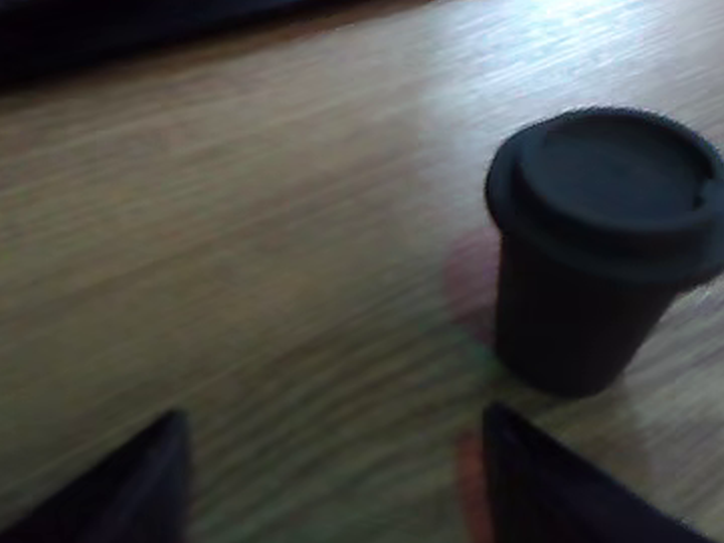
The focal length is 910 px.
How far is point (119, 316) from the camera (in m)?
0.161
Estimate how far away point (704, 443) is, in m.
0.147
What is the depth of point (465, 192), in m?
0.188
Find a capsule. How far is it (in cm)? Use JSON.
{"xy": [608, 248], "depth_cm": 12.3}
